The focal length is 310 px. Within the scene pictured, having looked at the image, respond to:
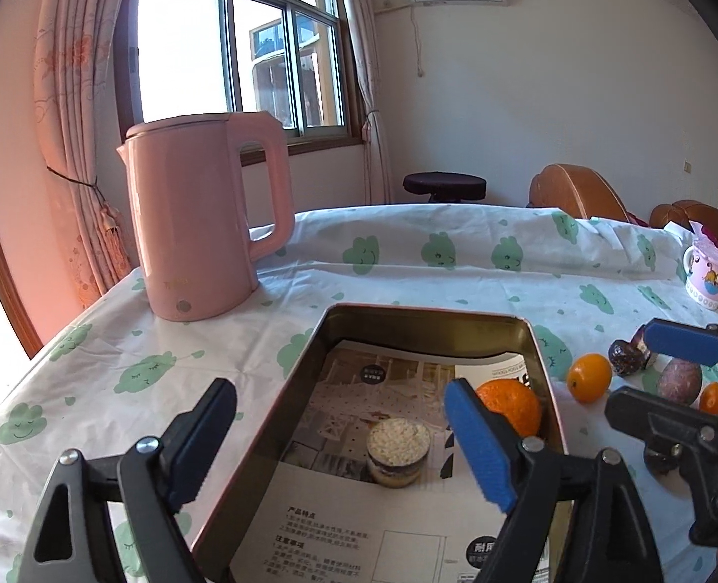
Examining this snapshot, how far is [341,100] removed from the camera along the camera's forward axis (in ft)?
6.406

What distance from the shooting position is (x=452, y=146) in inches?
87.23

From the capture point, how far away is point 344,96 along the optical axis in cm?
195.5

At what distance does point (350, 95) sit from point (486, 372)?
7.688ft

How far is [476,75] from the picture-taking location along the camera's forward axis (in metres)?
1.844

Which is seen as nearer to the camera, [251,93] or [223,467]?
[223,467]

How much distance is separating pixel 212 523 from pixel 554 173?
6.032ft

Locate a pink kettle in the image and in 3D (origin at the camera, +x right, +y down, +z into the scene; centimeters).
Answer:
(202, 218), at (-15.5, -7.5, 27.2)

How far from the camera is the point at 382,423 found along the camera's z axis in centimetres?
15.2

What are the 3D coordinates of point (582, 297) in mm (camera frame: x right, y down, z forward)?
(272, 5, 298)

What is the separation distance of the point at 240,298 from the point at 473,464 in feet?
0.998

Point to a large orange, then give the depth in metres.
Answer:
[510,405], 0.145 metres

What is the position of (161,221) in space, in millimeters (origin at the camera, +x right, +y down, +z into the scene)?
(-195, -72, 253)

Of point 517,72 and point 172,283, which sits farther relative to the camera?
point 517,72

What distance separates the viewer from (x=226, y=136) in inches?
10.19

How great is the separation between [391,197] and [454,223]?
2.093 metres

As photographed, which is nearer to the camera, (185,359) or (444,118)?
(185,359)

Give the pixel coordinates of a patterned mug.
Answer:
(708,280)

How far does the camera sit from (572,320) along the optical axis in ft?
0.855

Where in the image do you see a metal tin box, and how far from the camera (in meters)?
[431,331], 0.224 meters

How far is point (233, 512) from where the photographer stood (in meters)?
0.103
